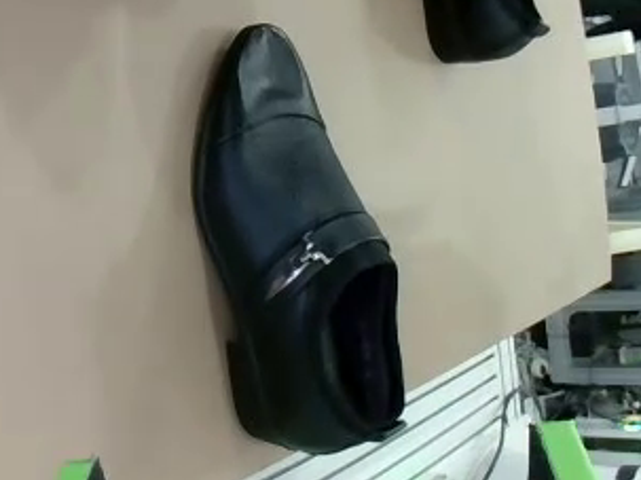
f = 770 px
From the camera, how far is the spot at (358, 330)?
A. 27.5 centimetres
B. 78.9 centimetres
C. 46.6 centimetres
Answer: C
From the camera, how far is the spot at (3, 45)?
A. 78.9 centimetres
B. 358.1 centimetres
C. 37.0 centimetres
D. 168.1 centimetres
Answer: C
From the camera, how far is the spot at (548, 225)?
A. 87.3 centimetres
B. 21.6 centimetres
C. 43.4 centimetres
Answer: A
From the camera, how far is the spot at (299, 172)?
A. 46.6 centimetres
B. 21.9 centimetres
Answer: A
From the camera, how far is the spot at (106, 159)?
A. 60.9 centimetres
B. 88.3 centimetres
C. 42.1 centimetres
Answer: C
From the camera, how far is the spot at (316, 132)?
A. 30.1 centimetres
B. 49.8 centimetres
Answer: B
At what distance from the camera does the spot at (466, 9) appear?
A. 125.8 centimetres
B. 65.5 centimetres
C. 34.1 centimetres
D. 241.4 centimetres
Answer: B
